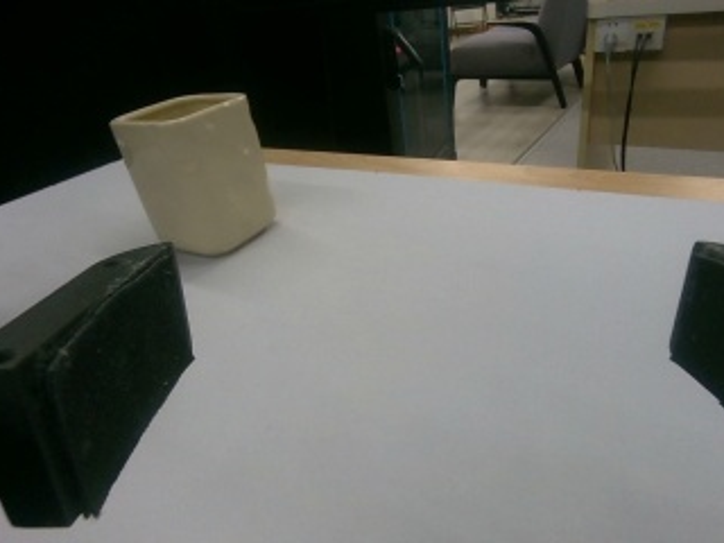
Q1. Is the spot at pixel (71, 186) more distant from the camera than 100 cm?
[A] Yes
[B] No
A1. [B] No

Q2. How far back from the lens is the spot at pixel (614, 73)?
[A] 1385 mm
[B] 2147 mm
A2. [A] 1385 mm

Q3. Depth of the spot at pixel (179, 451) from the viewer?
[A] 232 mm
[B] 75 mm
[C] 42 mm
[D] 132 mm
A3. [A] 232 mm

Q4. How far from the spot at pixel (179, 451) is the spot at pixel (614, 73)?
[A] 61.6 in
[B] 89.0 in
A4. [A] 61.6 in

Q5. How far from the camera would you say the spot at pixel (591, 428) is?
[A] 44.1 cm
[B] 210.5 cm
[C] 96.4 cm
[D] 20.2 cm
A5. [D] 20.2 cm

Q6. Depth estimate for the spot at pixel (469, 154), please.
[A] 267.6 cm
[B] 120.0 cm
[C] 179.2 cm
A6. [A] 267.6 cm

